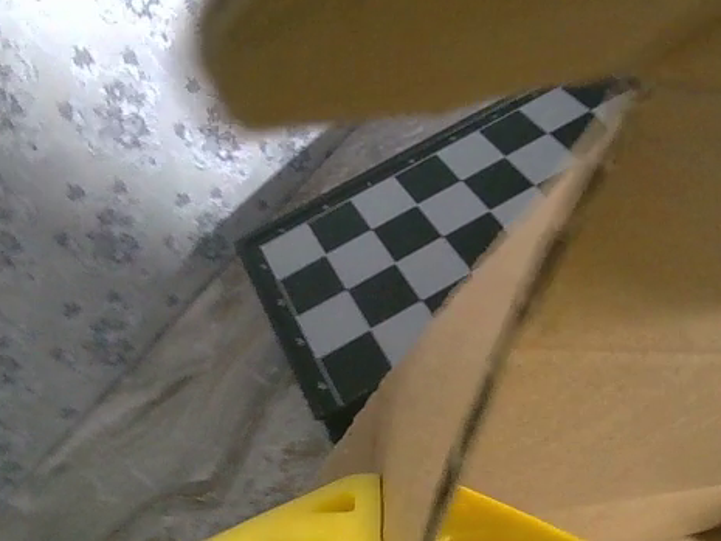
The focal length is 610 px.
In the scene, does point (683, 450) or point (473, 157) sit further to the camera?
point (473, 157)

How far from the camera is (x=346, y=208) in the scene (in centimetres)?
48.4

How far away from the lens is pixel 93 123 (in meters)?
0.41

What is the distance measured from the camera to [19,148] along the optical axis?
374mm

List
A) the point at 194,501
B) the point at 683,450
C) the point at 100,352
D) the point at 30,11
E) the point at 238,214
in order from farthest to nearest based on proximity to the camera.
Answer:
the point at 238,214 → the point at 100,352 → the point at 194,501 → the point at 30,11 → the point at 683,450

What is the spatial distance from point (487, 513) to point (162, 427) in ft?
1.39

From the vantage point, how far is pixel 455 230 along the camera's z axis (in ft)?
1.45

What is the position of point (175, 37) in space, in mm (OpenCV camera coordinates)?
(-129, -163, 430)

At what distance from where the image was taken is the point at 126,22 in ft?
1.31

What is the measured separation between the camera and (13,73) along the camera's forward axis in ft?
1.17

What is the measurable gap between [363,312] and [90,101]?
0.741ft

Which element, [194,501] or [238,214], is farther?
[238,214]

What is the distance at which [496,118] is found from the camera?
0.50 metres

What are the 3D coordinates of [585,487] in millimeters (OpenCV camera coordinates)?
(67, 65, 178)

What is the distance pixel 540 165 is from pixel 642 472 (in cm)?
31.4

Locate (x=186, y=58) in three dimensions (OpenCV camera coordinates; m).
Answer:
(-0.125, -0.153, 0.441)

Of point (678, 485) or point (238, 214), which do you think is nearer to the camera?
point (678, 485)

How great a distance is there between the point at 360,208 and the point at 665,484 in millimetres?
320

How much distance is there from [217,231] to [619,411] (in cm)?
43.0

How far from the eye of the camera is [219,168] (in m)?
0.50

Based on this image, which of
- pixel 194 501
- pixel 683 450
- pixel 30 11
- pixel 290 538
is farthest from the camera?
pixel 194 501

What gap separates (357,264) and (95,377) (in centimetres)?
22.5

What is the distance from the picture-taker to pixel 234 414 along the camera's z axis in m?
0.44
